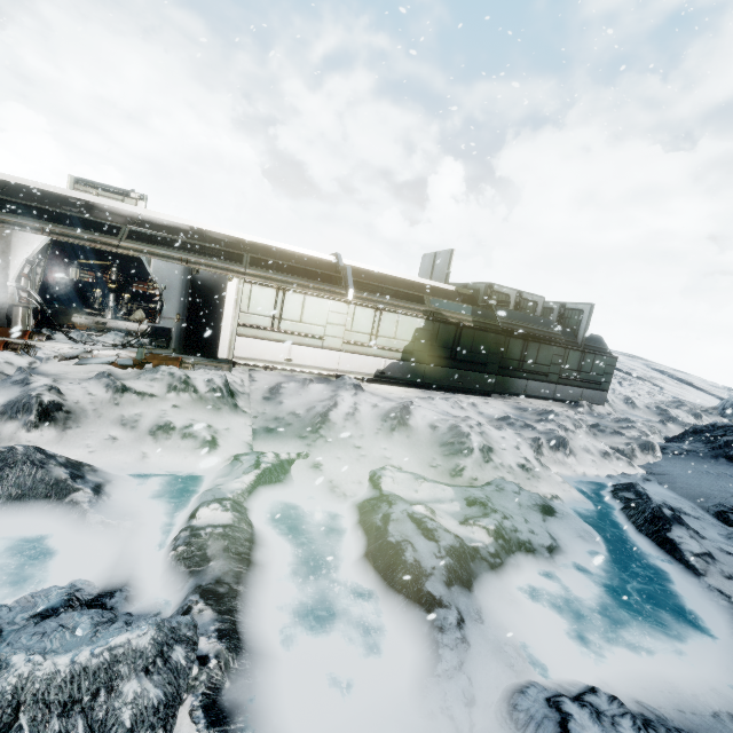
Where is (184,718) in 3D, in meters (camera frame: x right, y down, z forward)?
(-1.42, 2.76, 2.87)

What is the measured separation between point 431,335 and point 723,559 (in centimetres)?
994

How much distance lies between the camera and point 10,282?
31.0ft

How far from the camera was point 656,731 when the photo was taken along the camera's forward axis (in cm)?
338

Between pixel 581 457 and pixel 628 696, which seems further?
pixel 581 457

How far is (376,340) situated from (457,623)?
1027 cm

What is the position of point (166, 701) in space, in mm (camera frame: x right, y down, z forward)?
(-1560, 2615, 2861)

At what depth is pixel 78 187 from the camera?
1443cm

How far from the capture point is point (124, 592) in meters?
3.92

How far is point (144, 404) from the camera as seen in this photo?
7.88 metres

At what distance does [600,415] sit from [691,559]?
460 inches

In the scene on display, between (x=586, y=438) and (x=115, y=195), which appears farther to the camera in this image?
(x=115, y=195)

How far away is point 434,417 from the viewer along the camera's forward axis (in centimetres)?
1070

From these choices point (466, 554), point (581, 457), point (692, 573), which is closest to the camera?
point (466, 554)

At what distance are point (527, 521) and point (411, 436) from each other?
135 inches

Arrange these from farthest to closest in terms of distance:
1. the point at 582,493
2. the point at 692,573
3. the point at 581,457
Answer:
1. the point at 581,457
2. the point at 582,493
3. the point at 692,573

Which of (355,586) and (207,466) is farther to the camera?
(207,466)

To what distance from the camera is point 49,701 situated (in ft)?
8.52

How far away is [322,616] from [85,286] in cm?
1934

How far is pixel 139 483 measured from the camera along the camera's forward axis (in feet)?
20.4

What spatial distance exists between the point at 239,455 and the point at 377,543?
3560mm

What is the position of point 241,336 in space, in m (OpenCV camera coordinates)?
(-4.13, -1.00, 12.08)

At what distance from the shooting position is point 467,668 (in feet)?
12.8
